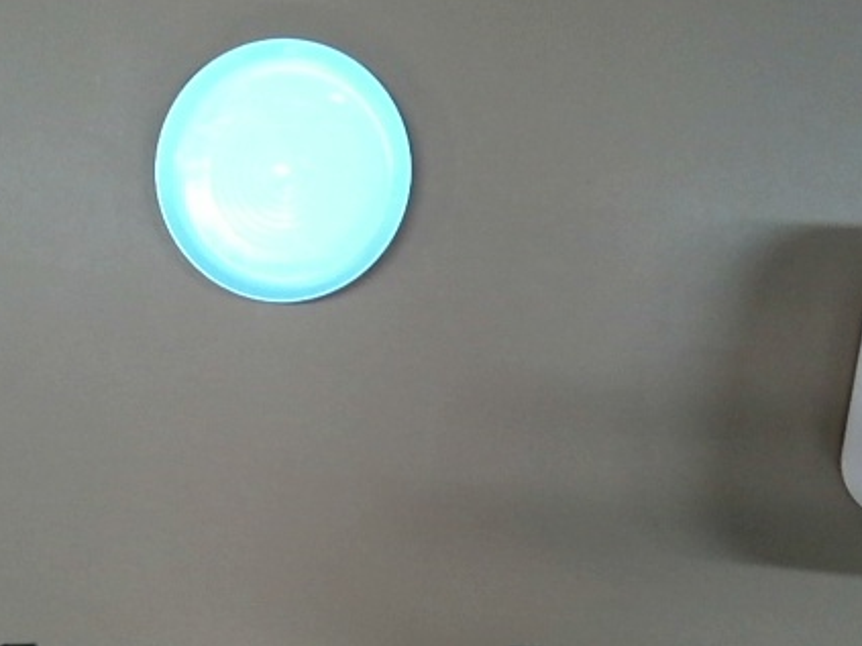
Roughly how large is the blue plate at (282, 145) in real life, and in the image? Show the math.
Physical span ≈ 18.4 cm
Edges: (283, 39), (283, 300)
Apparent span = 300 - 39 = 261 px
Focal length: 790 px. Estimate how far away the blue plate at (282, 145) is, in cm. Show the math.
Distance = focal length * physical span / apparent span = 790 * 18.4 / 261 = 55.7 cm
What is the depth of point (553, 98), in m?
0.565
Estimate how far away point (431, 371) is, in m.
0.597
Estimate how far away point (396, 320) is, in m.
0.594
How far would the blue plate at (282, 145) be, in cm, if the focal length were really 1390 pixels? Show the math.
Distance = focal length * physical span / apparent span = 1390 * 18.4 / 261 = 98.0 cm
